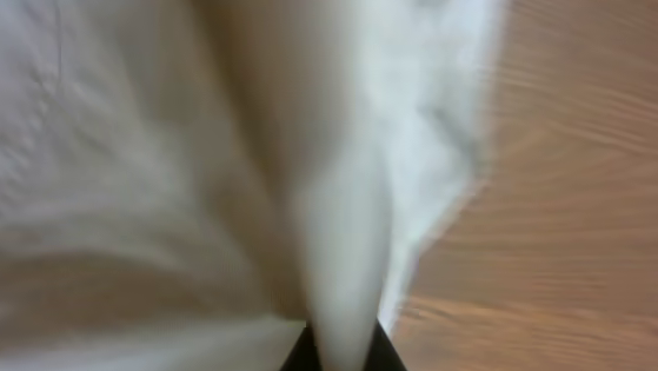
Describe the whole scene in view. A pale, creased piece of fabric fills much of the view, with a raised fold running down the middle. A brown wood-grain surface shows on the right, and dark gripper tips are visible at the bottom edge. The picture is quite blurry.
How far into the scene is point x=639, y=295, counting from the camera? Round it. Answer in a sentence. Point x=639, y=295 has a depth from the camera of 11 in.
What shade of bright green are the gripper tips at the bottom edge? The gripper tips are not green; they are black.
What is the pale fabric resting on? A brown wood-grain surface.
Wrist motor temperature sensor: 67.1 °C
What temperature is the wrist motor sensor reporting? The wrist motor sensor is reporting 67.1 °C.
